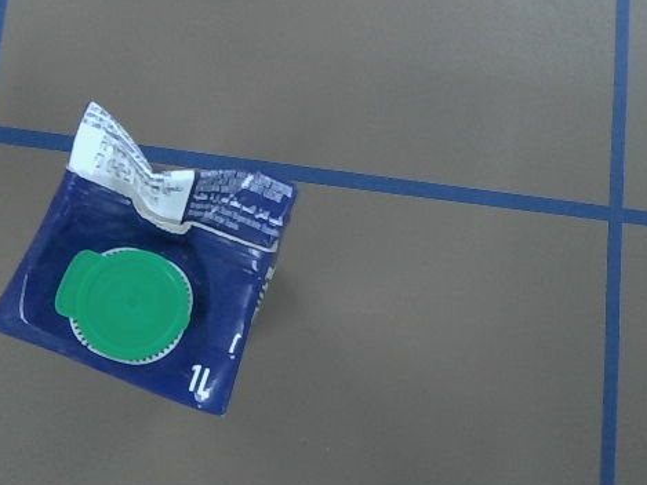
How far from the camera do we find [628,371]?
42.1 cm

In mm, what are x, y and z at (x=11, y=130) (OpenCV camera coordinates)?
(-181, -65, 370)

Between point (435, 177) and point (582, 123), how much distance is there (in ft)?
0.368

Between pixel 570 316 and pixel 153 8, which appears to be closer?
pixel 153 8

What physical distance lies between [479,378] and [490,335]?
0.028 m

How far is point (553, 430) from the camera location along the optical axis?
408 millimetres

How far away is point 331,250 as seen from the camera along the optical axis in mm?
395

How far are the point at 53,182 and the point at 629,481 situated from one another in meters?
0.402

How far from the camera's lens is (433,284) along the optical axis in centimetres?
40.4

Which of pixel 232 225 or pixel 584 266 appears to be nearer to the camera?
pixel 232 225

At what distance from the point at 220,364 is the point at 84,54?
266 millimetres

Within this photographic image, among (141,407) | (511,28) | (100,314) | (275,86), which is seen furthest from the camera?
(511,28)

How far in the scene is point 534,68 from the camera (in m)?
0.430

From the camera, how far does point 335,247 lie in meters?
0.396

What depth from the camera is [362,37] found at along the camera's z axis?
1.350 feet

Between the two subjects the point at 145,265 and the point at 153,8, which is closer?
the point at 145,265

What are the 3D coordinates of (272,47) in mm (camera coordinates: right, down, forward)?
(-32, -123, 401)

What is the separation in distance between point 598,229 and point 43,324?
1.180 feet

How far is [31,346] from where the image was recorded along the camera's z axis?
1.185 ft

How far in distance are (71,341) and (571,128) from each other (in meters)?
0.359

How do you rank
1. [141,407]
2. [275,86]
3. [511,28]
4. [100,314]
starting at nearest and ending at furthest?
1. [100,314]
2. [141,407]
3. [275,86]
4. [511,28]

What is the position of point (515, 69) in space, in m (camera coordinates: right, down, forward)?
(0.128, -0.116, 0.427)

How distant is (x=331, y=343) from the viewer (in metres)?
0.390
